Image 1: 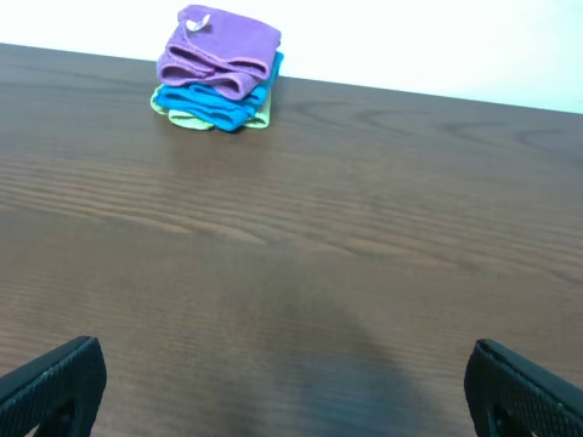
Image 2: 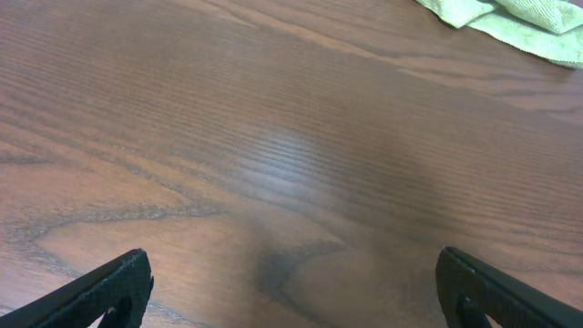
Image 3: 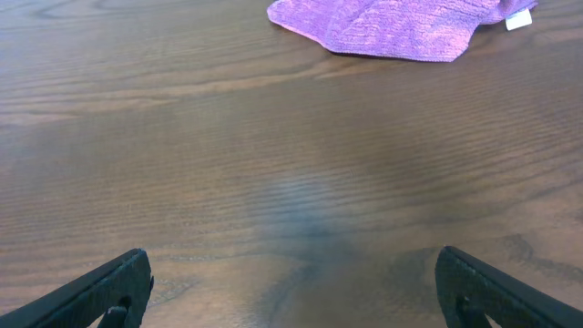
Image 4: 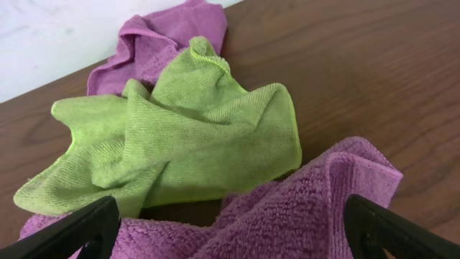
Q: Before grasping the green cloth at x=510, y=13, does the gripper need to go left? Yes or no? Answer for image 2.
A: no
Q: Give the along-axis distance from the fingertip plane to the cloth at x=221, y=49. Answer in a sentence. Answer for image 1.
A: The cloth at x=221, y=49 is 37.5 cm ahead.
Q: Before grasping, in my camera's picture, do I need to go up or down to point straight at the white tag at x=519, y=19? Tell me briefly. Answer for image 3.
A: Up, as the camera sees it.
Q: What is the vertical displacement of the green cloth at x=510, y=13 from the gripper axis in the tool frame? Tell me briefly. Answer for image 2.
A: 8.8 cm up in the wrist view.
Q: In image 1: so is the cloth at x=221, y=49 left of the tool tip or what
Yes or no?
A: yes
